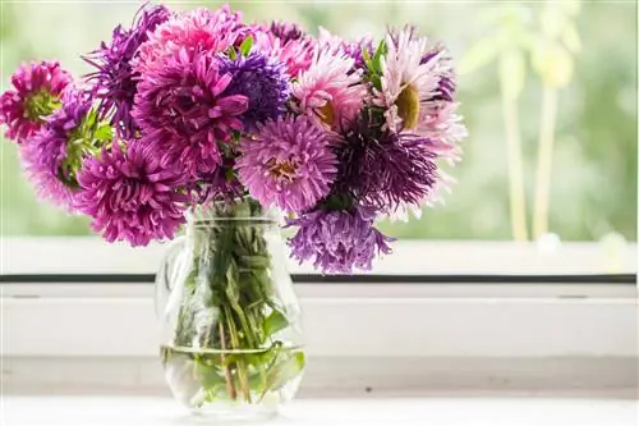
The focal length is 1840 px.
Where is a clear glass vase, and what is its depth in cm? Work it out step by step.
Pixel: (230, 315)
Edges: (223, 205), (235, 417)
Size in pixels = sqrt((235 - 223)^2 + (417 - 205)^2) = 212 px
Actual size ≈ 17.8 cm
Depth = focal length * actual size / size in pixels = 1840 * 17.8 / 212 = 154.5 cm
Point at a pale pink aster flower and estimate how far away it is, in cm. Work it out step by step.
Pixel: (189, 36)
Edges: (134, 59), (240, 17)
Size in pixels = sqrt((240 - 134)^2 + (59 - 17)^2) = 114 px
Actual size ≈ 9.0 cm
Depth = focal length * actual size / size in pixels = 1840 * 9.0 / 114 = 145.3 cm
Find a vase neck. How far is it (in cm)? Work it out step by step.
Pixel: (231, 213)
Edges: (188, 213), (276, 213)
Size in pixels = 276 - 188 = 88 px
Actual size ≈ 7.4 cm
Depth = focal length * actual size / size in pixels = 1840 * 7.4 / 88 = 154.7 cm
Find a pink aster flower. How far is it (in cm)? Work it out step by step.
Pixel: (189, 110)
Edges: (177, 55), (202, 173)
Size in pixels = sqrt((202 - 177)^2 + (173 - 55)^2) = 121 px
Actual size ≈ 9.2 cm
Depth = focal length * actual size / size in pixels = 1840 * 9.2 / 121 = 139.9 cm
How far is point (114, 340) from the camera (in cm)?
172.9
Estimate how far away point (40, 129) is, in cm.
155.0
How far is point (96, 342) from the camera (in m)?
1.73
